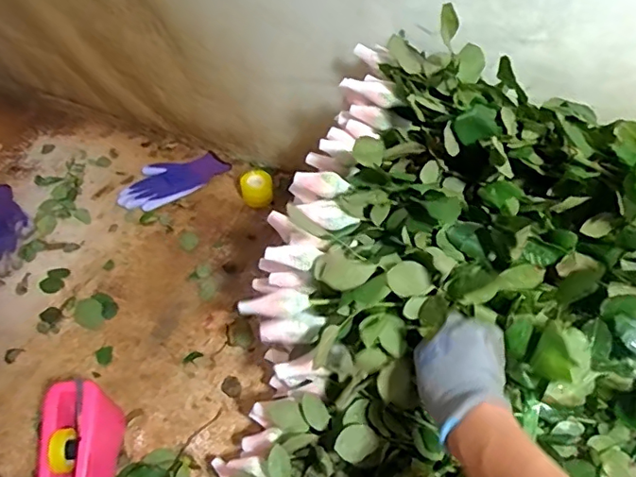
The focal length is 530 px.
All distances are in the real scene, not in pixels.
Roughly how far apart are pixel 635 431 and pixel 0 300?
92.8cm

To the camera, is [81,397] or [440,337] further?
[81,397]

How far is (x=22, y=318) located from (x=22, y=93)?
49.8 cm

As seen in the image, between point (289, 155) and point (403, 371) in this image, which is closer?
point (403, 371)

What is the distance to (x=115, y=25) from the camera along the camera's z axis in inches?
41.56

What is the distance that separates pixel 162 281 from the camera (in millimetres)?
915

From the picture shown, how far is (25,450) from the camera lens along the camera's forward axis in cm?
73.1

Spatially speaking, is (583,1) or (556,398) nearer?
(556,398)

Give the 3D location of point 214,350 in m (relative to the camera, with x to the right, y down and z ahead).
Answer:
(-0.161, 0.176, 0.831)

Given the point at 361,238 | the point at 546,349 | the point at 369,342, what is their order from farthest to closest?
1. the point at 361,238
2. the point at 369,342
3. the point at 546,349

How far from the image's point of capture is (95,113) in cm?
118.6

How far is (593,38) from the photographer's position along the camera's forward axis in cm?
68.9

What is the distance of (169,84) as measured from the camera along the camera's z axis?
1.05 m

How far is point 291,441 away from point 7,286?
0.58 meters

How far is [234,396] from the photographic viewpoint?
79.0cm

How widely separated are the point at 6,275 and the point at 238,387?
1.468 ft

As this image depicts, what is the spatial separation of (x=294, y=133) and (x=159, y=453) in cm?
61.3

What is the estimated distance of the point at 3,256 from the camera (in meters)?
0.90

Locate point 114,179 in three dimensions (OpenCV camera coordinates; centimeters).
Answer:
(-40.9, -11.8, 107.6)

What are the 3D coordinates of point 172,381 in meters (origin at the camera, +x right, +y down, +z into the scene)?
(-0.218, 0.213, 0.796)

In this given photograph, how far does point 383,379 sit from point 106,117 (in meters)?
0.90

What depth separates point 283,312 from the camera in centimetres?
60.0

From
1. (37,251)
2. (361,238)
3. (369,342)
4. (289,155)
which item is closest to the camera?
(369,342)
